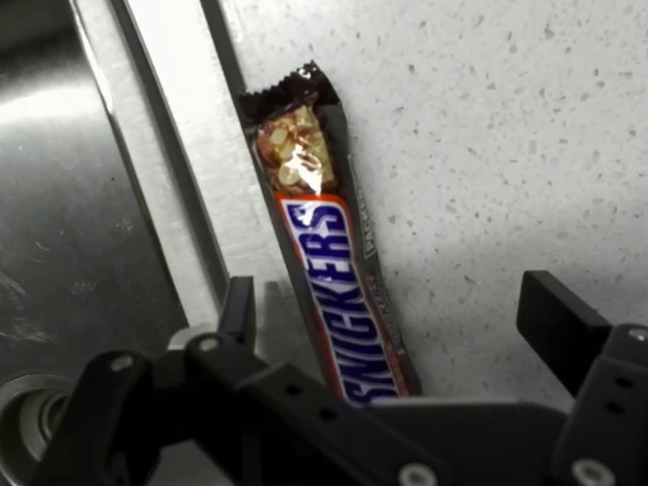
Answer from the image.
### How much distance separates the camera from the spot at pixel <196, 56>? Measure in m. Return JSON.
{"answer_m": 0.17}

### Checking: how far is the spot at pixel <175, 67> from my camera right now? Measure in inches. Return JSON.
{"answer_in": 7}

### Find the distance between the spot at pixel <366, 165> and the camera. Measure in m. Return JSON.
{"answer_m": 0.18}

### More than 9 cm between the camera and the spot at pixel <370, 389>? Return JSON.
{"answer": true}

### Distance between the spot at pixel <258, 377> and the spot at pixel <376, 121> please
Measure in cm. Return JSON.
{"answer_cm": 11}

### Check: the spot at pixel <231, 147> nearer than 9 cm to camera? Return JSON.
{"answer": false}

